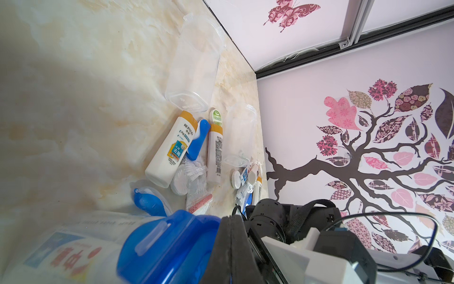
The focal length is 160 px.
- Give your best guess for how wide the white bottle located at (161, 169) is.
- 4 cm wide.
